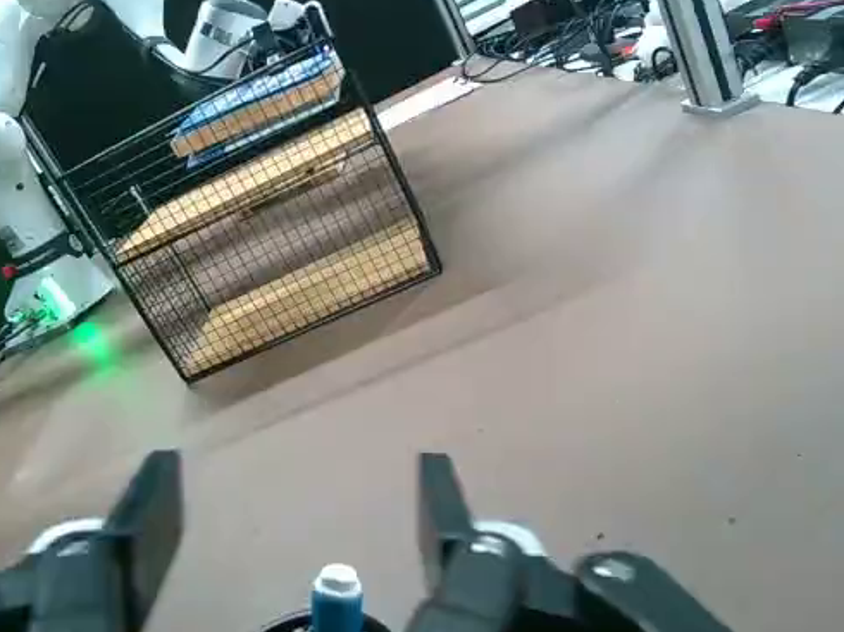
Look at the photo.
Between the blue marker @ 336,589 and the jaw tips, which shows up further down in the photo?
the blue marker @ 336,589
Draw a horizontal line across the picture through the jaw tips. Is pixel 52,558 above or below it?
below
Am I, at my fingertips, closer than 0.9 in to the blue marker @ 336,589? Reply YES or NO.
NO
